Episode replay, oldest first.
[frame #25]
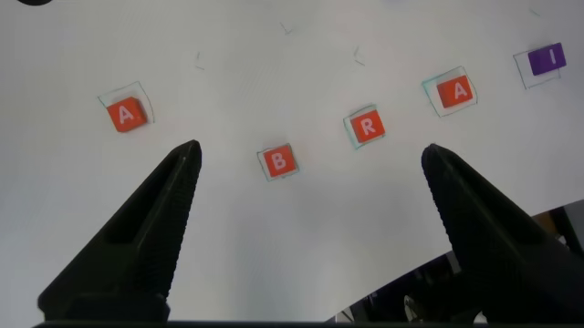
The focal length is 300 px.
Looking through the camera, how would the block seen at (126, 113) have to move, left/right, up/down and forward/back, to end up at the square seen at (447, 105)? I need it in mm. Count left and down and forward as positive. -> [-365, -14, 28]
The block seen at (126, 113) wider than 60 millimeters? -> No.
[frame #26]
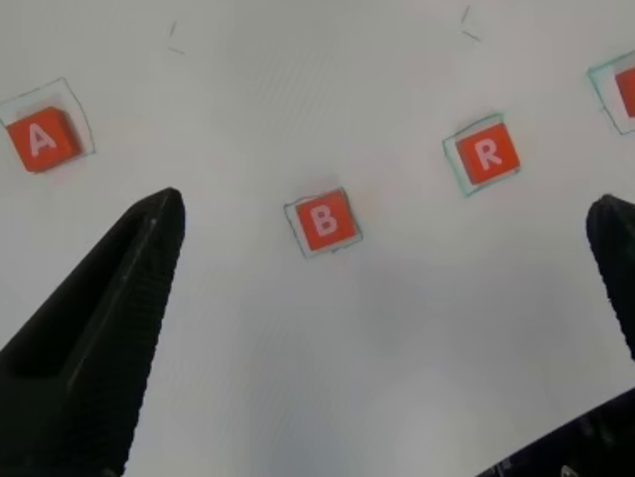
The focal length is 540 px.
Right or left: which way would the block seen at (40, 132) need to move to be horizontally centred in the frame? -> right
